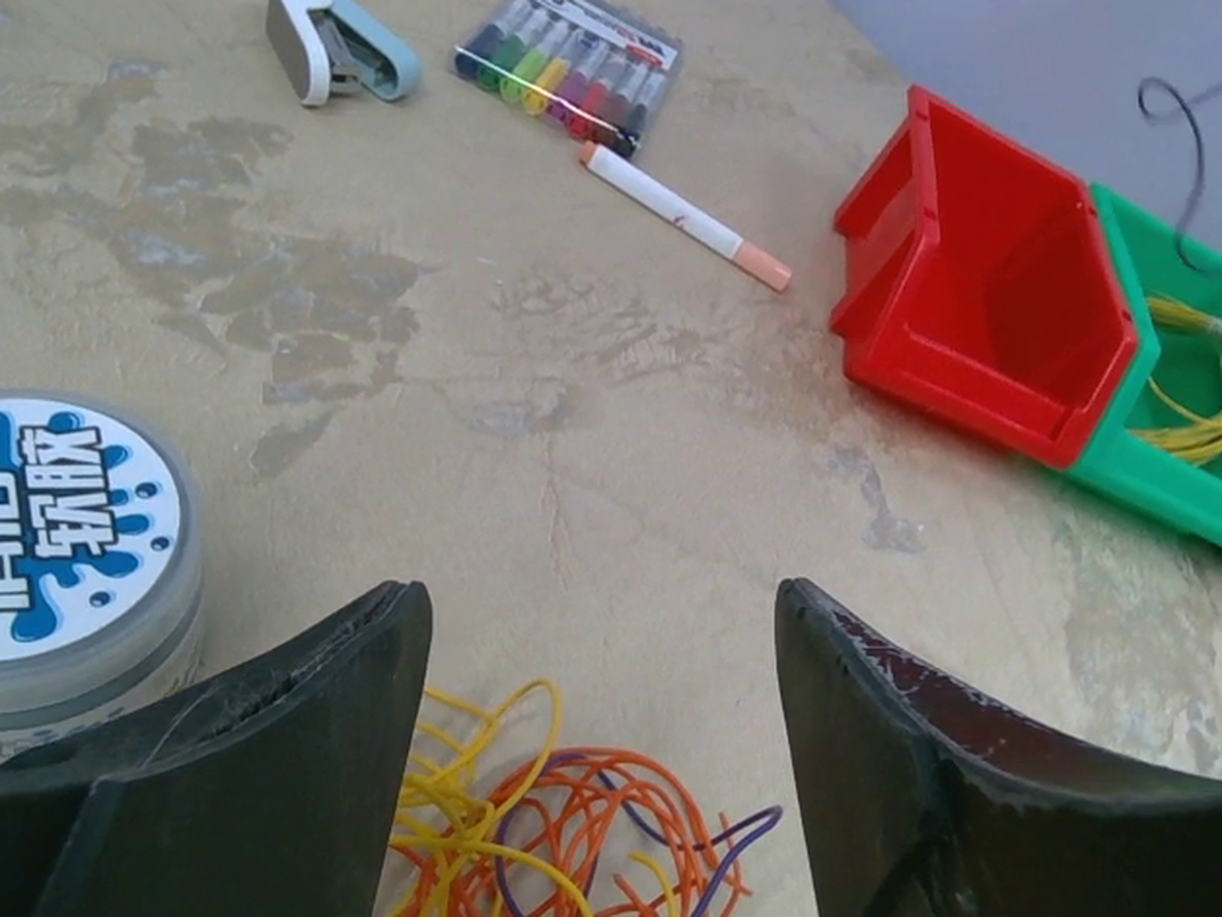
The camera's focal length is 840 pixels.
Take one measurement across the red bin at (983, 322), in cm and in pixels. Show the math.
Real size ≈ 17.2 cm
Opposite edges: (842, 207), (1124, 372)
Size in pixels = √((1124 − 842)² + (372 − 207)²) = 327 px
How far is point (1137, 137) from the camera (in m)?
0.59
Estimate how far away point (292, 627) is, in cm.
24.0
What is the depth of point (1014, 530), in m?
0.40
